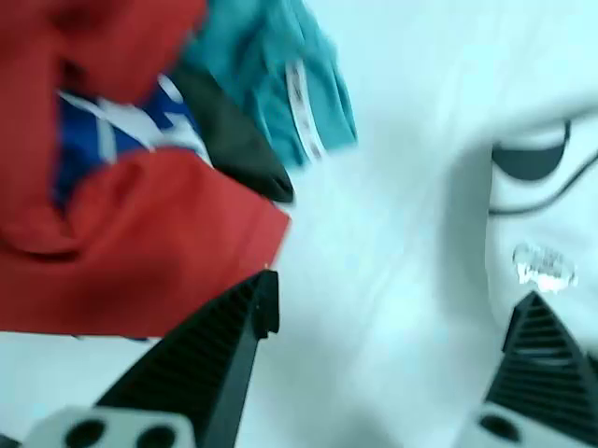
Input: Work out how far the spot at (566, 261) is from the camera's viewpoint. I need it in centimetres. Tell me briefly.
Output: The camera is separated from the spot at (566, 261) by 23.6 cm.
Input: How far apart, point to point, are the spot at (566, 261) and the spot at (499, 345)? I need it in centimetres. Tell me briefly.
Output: Taking depth into account, the spot at (566, 261) and the spot at (499, 345) are 6.3 cm apart.
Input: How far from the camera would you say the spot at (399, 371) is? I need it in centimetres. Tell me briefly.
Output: In camera coordinates, the spot at (399, 371) has a depth of 26.3 cm.
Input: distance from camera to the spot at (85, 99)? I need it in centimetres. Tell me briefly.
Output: Along the camera's viewing axis, the spot at (85, 99) is 17.3 cm out.
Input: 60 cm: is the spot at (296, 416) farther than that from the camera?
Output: nope
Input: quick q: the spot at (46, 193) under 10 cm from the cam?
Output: nope
